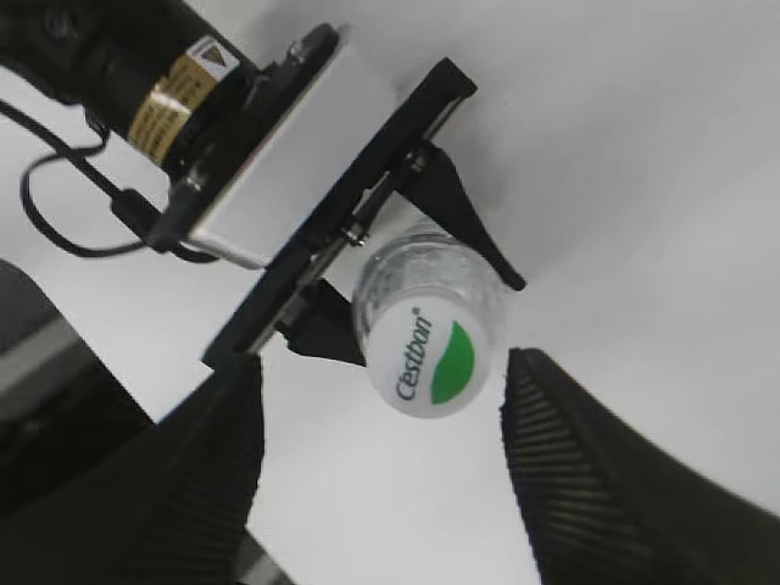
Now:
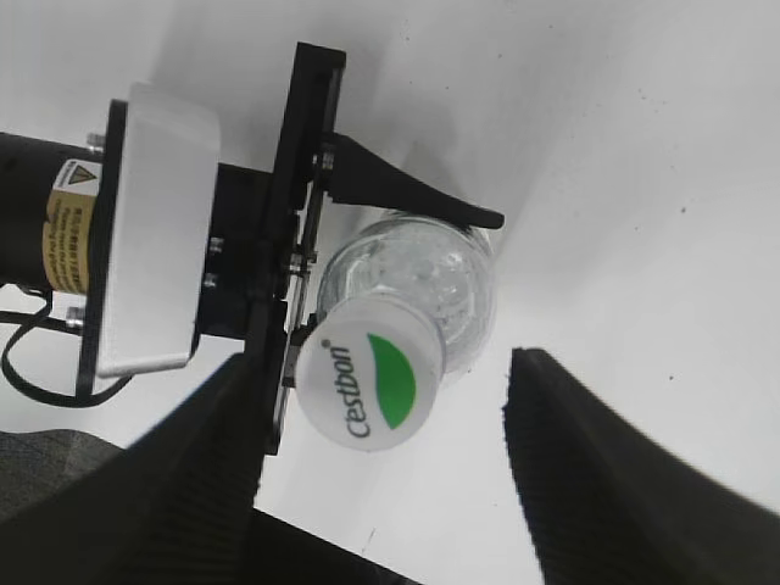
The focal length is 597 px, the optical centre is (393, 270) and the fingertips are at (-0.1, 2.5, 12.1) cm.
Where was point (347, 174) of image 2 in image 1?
[431, 185]
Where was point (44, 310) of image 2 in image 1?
[93, 149]
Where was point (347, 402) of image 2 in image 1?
[407, 366]
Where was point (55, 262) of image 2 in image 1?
[150, 116]
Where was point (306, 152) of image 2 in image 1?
[404, 147]
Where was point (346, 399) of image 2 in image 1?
[408, 363]
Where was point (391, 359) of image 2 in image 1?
[462, 349]
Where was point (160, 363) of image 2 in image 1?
[242, 257]
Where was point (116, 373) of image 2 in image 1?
[203, 244]
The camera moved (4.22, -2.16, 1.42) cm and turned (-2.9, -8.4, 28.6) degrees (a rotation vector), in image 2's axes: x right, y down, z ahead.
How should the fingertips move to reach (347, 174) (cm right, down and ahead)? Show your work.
Match in image 1: (431, 185)
Lens distortion: small
Corrected for the turn = (431, 185) rotated by (2.9, 8.4, -28.6) degrees = (463, 124)
Parallax in x = 463 - 347 = 116 px
Pixels from centre = 463 - 393 = 70 px
Depth = (focal length * move right - pixels from centre * move ahead) / parallax = (597 * 4.22 - 70 * 1.42) / 116 = (2519.34 - 99.4) / 116 = 2419.94 / 116 = 20.9 cm
Right of the camera = (x - centre x) * depth / focal length = (347 - 393) * 20.9 / 597 = -1.6 cm
Down from the camera = (y - centre y) * depth / focal length = (174 - 270) * 20.9 / 597 = -3.4 cm
From the fingertips = (right, down, depth) - fingertips = (-1.6, -3.4, 20.9) - (-0.1, 2.5, 12.1) = (-1.5, -5.9, 8.8) cm
Would closing now pinch that exact spot? no
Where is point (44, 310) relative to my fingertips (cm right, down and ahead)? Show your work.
Match in image 1: (93, 149)
Lens distortion: small
Corrected for the turn = (93, 149) rotated by (2.9, 8.4, -28.6) degrees = (165, 256)
Parallax in x = 165 - 44 = 121 px
Pixels from centre = 165 - 393 = -228 px
Depth = (focal length * move right - pixels from centre * move ahead) / parallax = (597 * 4.22 - (-228) * 1.42) / 121 = (2519.34 - (-323.76)) / 121 = 2843.1 / 121 = 23.5 cm
Right of the camera = (x - centre x) * depth / focal length = (44 - 393) * 23.5 / 597 = -13.7 cm
Down from the camera = (y - centre y) * depth / focal length = (310 - 270) * 23.5 / 597 = 1.6 cm
From the fingertips = (right, down, depth) - fingertips = (-13.7, 1.6, 23.5) - (-0.1, 2.5, 12.1) = (-13.6, -0.9, 11.4) cm
Would closing now pinch that exact spot? no
